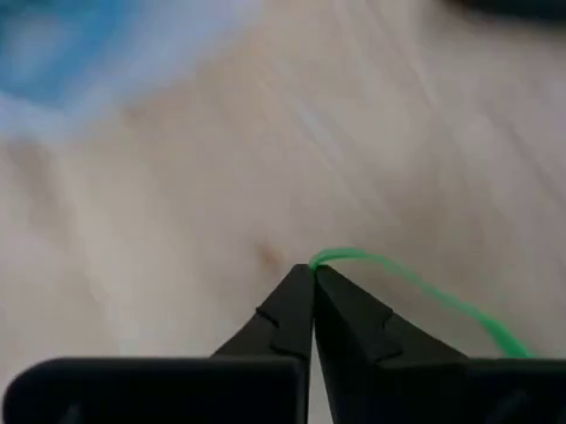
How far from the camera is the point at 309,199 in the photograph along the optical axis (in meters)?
0.127

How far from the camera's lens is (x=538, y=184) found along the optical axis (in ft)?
0.347

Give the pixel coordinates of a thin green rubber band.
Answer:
[502, 335]

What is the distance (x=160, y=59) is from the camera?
0.487 ft

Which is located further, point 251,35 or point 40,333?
point 40,333

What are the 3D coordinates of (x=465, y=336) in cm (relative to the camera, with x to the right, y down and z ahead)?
(5.2, 3.6, 11.1)

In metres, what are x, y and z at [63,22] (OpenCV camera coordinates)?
(-0.098, -0.084, 0.167)

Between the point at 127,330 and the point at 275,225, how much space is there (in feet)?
0.248

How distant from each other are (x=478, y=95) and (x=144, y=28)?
125mm

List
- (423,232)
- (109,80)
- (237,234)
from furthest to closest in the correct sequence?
(109,80)
(237,234)
(423,232)

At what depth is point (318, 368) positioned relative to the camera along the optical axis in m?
0.124

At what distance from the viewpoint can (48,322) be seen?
165mm

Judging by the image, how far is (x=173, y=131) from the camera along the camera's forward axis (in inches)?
5.73

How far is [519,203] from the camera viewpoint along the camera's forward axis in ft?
0.351

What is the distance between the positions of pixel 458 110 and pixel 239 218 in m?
0.077

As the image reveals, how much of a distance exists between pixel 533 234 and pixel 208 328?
0.353 feet

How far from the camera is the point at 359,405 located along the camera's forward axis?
0.067m

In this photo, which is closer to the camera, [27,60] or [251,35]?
[251,35]
